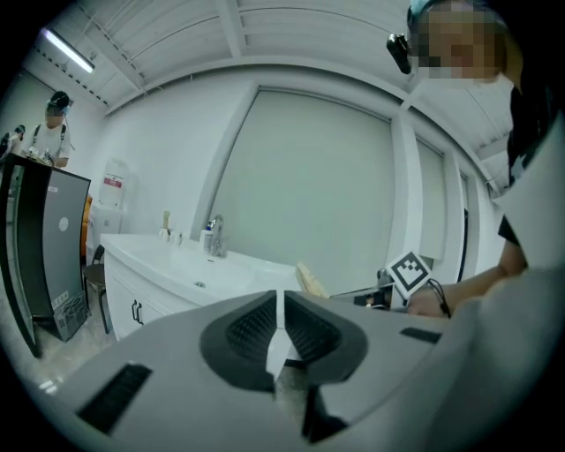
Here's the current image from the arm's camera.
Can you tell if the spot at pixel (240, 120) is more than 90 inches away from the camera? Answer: No
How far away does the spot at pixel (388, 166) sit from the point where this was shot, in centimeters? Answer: 104.5 centimeters
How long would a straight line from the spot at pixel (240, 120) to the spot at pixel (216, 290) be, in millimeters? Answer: 1391 millimeters
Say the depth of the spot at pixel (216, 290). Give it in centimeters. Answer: 62.4 centimeters
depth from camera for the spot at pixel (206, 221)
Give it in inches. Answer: 38.3 inches
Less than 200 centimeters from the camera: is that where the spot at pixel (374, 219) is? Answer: Yes
